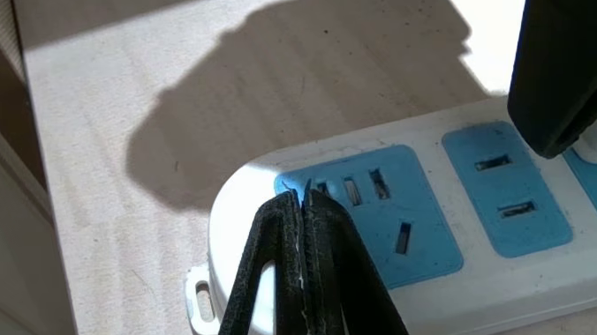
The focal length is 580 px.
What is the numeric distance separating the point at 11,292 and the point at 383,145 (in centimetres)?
66.3

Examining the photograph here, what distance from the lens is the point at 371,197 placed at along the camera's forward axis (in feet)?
0.454

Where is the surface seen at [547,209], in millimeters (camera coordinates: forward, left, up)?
(136, -56, -10)

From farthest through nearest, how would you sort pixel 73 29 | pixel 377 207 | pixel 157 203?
pixel 73 29, pixel 157 203, pixel 377 207

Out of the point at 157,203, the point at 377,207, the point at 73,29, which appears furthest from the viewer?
the point at 73,29

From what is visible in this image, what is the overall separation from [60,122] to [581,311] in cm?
16.1

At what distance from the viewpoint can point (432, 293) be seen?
0.414 ft

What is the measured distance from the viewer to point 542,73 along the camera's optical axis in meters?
0.117

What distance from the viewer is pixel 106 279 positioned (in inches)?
6.02

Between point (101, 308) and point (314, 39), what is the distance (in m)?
0.109

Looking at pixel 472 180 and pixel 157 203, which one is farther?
pixel 157 203

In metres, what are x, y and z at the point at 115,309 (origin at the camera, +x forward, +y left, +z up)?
(0.148, 0.049, -0.038)

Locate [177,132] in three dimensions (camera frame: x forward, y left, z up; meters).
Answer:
(0.178, 0.037, 0.011)

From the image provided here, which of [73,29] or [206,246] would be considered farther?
[73,29]

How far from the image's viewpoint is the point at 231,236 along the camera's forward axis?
5.38 inches

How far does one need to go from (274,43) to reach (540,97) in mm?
97

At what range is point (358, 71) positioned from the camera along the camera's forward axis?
18.9cm

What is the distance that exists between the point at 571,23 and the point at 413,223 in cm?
5.1

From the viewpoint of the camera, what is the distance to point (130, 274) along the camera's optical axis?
15.3cm

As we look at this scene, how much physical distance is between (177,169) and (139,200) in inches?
0.57

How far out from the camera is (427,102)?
0.182 m

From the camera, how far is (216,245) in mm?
136

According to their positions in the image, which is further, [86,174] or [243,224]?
[86,174]
